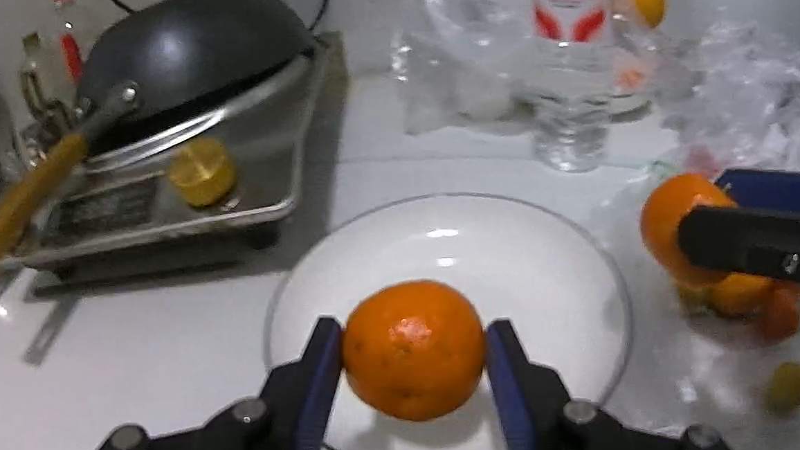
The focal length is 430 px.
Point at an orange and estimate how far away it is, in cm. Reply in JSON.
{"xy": [412, 347], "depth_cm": 10.7}
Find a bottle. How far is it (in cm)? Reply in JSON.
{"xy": [569, 82], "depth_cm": 28.9}
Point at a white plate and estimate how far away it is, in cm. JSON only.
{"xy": [519, 260], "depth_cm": 24.2}
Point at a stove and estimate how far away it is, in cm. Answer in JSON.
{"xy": [120, 226], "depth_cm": 23.7}
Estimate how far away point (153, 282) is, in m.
0.29
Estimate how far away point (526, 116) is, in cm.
42.2
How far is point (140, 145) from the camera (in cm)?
28.3
